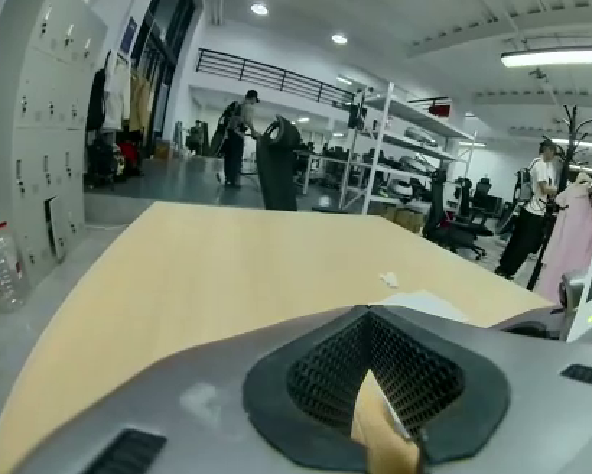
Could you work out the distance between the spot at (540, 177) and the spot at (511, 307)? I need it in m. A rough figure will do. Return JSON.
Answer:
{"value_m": 2.2}
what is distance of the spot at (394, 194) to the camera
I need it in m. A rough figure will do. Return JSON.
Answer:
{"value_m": 2.5}
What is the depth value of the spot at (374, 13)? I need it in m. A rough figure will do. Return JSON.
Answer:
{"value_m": 1.6}
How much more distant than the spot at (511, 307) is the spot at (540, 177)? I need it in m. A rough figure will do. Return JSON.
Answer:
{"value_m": 0.9}
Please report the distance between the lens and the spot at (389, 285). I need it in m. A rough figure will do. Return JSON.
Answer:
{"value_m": 0.4}
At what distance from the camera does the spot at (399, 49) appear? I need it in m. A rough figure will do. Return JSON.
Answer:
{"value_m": 2.0}
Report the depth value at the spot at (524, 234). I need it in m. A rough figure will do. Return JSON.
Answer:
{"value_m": 1.5}
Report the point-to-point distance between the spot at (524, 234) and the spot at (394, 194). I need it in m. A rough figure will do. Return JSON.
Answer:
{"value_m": 1.6}
